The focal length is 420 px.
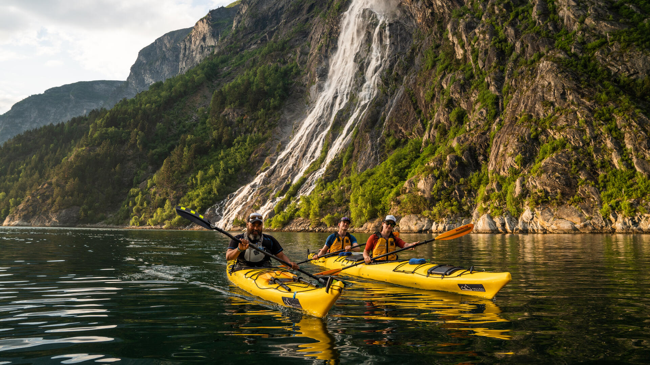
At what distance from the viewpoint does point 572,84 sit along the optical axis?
45.1 m

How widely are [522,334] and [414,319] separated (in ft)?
5.85

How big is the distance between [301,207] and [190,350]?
187 feet

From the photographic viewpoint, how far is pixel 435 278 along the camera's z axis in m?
10.5

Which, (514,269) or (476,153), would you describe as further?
(476,153)

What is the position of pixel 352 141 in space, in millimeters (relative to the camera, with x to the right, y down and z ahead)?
(4653, -6852, 69750)

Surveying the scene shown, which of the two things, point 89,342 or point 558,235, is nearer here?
point 89,342

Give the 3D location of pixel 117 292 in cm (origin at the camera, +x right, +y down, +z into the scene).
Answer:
(-499, 266, 1008)

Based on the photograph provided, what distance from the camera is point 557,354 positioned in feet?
16.9

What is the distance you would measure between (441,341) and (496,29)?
205ft

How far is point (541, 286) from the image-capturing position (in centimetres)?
1045

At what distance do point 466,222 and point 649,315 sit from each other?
4108cm

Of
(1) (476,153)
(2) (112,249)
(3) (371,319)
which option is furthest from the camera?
(1) (476,153)

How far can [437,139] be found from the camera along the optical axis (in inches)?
2386

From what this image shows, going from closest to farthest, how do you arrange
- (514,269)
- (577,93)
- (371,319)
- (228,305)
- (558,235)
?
(371,319)
(228,305)
(514,269)
(558,235)
(577,93)

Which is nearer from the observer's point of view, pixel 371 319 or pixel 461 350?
pixel 461 350

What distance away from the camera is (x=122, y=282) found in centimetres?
1190

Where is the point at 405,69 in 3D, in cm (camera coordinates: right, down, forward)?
(1427, -2018, 7462)

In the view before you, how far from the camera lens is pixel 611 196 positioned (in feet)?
121

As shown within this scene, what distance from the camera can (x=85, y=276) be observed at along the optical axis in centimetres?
1295

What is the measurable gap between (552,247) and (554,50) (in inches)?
1481

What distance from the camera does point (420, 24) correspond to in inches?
2948

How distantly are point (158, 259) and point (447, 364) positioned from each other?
53.2ft
